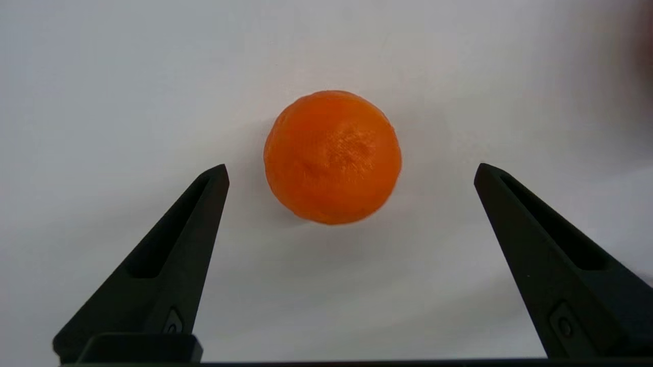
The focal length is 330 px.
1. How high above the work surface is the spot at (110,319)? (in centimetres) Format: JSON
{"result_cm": 15.8}
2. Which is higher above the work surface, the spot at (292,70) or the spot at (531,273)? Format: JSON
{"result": "spot at (531,273)"}
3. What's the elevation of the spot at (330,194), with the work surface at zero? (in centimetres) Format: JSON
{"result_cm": 7.0}
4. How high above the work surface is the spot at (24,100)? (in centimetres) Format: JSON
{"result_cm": 0.0}
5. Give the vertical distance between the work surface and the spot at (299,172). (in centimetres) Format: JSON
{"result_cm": 7.1}
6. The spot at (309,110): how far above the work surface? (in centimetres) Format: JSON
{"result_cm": 6.6}
